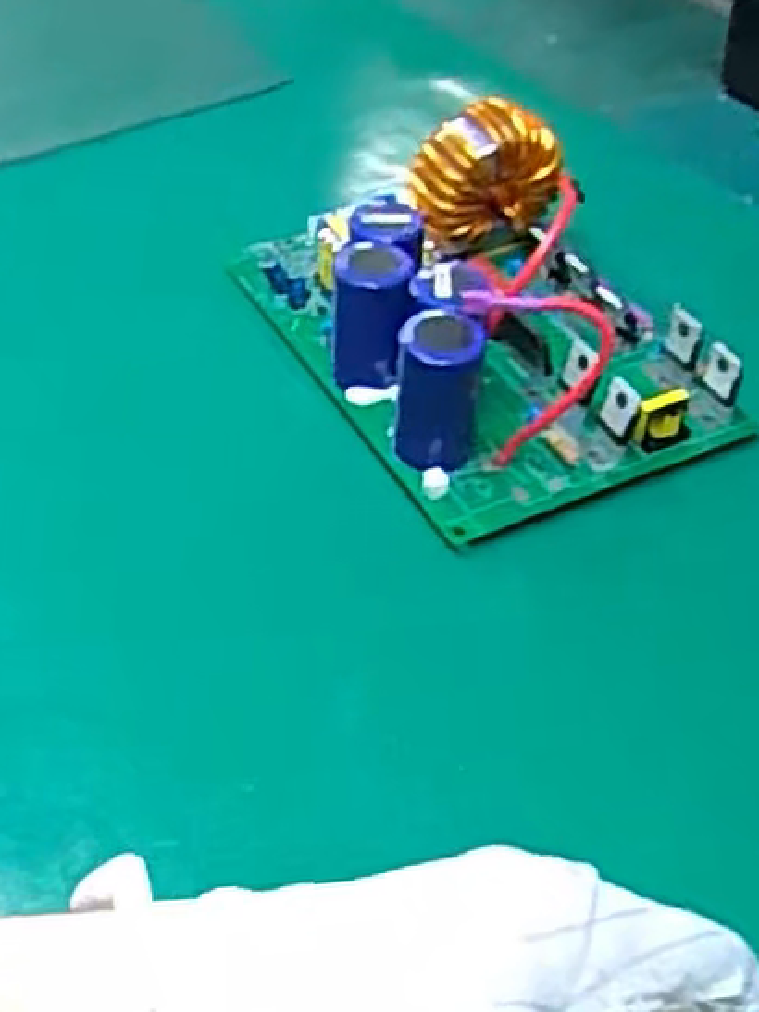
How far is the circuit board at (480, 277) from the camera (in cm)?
50.8
